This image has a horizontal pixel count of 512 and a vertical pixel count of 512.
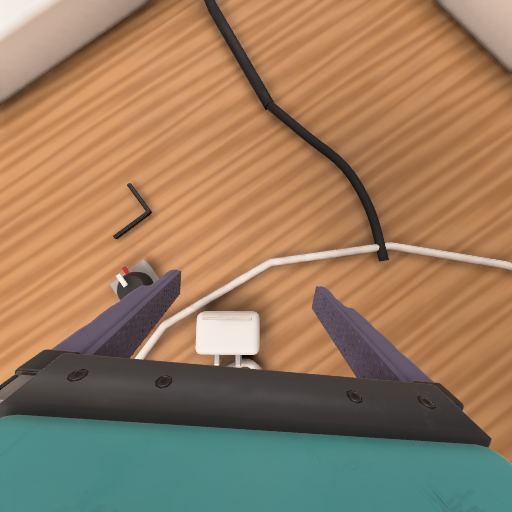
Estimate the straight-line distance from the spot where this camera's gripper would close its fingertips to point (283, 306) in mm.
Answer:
96

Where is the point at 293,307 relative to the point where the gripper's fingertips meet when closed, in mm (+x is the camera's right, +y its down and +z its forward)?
(57, 36, 77)

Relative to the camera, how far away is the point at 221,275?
29.0cm

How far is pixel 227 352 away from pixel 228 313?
4.4 centimetres

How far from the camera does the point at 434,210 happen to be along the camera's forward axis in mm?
291

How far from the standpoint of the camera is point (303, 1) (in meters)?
0.33

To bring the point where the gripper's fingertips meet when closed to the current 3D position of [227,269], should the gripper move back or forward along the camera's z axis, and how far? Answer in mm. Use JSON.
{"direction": "forward", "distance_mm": 85}

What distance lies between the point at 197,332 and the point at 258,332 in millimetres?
73

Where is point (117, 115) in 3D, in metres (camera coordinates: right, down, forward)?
(-0.208, -0.211, 0.320)

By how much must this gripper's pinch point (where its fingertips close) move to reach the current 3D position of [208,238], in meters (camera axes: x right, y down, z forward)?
(-0.059, -0.057, 0.090)

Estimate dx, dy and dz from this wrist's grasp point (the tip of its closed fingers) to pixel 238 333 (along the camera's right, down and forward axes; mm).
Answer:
(-14, 59, 47)

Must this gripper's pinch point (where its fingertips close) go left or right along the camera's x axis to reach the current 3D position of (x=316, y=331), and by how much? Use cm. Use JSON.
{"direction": "right", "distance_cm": 8.6}

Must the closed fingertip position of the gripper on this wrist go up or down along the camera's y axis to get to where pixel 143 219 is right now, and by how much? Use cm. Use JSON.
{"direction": "up", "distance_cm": 8.4}

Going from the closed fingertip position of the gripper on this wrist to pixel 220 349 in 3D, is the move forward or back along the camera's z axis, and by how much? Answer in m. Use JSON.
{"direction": "forward", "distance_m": 0.045}

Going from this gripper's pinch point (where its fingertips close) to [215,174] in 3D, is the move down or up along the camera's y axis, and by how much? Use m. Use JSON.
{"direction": "up", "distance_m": 0.150}

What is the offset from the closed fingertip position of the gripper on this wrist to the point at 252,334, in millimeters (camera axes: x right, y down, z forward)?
(3, 60, 47)

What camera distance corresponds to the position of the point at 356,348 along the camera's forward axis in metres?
0.13

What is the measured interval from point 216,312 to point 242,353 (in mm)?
57

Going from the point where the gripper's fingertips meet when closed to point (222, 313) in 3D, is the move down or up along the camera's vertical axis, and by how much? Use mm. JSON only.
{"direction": "down", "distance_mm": 38}

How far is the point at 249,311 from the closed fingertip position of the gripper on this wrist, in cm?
7.7
